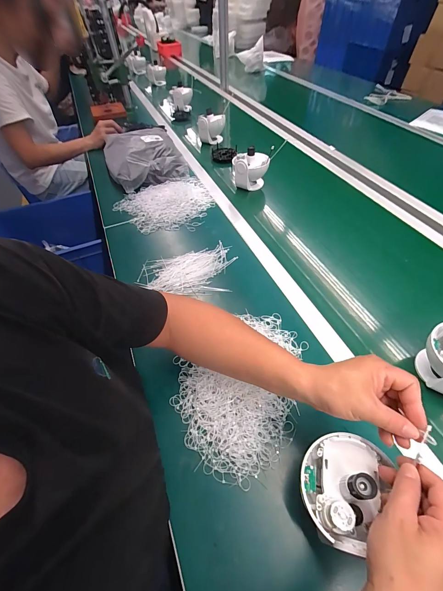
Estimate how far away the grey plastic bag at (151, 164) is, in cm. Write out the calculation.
Edge pixels: (109, 174), (181, 153)
Physical size ≈ 26.9 cm
Size in the image = √((181 − 109)² + (174 − 153)²) = 75 px
Focal length ≈ 260 px
Depth = focal length × physical size / size in the image = 260 × 26.9 / 75 = 93.3 cm
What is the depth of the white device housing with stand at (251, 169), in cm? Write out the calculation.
Edge pixels: (251, 147), (251, 191)
Physical size ≈ 14.6 cm
Size in the image = 191 − 147 = 44 px
Depth = focal length × physical size / size in the image = 260 × 14.6 / 44 = 86.3 cm
